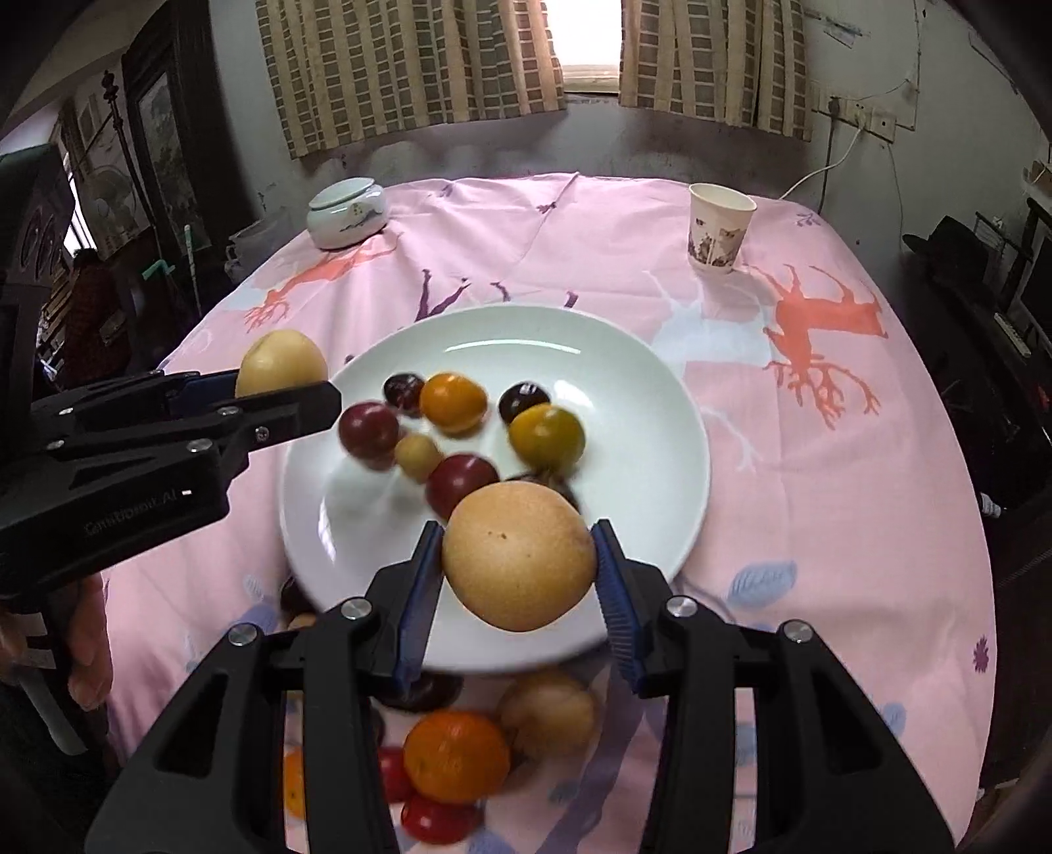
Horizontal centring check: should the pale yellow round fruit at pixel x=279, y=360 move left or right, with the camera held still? right
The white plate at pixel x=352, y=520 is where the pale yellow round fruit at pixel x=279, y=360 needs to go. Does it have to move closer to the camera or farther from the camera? farther
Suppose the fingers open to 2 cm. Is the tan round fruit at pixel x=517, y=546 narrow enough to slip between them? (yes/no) no
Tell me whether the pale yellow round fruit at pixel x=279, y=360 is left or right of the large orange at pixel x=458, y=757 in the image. left
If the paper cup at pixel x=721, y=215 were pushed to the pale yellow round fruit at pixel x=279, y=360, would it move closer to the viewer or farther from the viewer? closer
